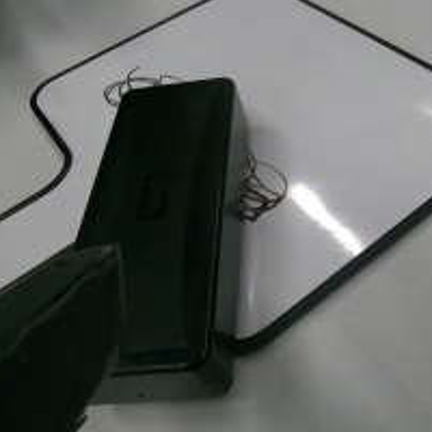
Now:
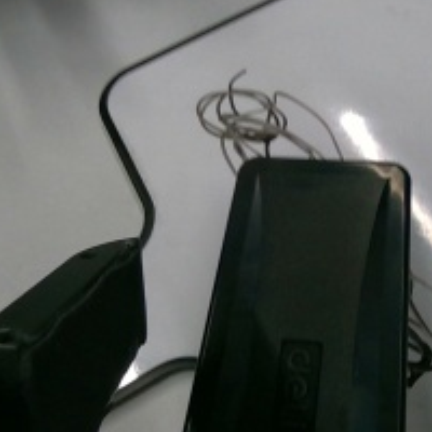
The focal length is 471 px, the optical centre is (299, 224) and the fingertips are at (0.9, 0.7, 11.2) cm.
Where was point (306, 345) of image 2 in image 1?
[162, 176]
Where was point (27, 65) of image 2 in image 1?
out of view
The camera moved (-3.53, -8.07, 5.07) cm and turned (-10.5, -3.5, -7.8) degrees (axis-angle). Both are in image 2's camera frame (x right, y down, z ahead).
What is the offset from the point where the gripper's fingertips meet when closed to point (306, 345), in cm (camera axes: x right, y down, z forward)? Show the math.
Match in image 1: (162, 176)
Lens distortion: small
With the camera's turn undone = (162, 176) rotated by (10.5, 3.5, 7.8) degrees = (202, 71)
Disparity in y = 71 - 345 = -274 px
Pixels from centre = 71 - 224 = -153 px
Depth = (focal length · move down - pixels from centre · move ahead) / disparity = (471 · (-8.07) - (-153) · 5.07) / (-274) = (-3800.97 - (-775.71)) / (-274) = -3025.26 / (-274) = 11.0 cm
Right of the camera = (x - centre x) · depth / focal length = (306 - 299) · 11.0 / 471 = 0.2 cm
Down from the camera = (y - centre y) · depth / focal length = (345 - 224) · 11.0 / 471 = 2.8 cm
Offset = (right, down, depth) - fingertips = (0.2, 2.8, 11.0) - (0.9, 0.7, 11.2) = (-0.7, 2.1, -0.2) cm
If I closed now, would that point be between the fingertips? no
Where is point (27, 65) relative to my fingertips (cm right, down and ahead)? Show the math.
Match in image 1: out of view, so can't triangulate
Depth ≈ 21.2 cm
Right of the camera ≈ -12.4 cm
Down from the camera ≈ -7.2 cm
Offset = (right, down, depth) - fingertips = (-12.4, -7.2, 21.2) - (0.9, 0.7, 11.2) = (-13.3, -7.9, 10.0) cm
If I closed now, would that point be between the fingertips? no
